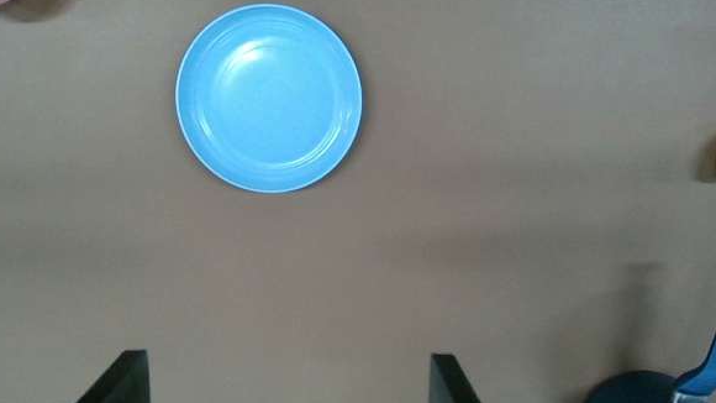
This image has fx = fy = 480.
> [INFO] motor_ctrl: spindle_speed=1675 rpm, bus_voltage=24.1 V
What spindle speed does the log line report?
The log line reports a spindle speed of 1675 rpm.
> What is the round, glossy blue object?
It is a plate.
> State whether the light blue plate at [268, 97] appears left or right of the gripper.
left
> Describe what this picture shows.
A blue plate lies on a plain greyish-beige surface, with two dark gripper fingers at the bottom edge and a dark and blue object partly visible in the lower right corner.
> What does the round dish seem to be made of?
Probably shiny plastic
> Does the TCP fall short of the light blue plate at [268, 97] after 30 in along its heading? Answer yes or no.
no
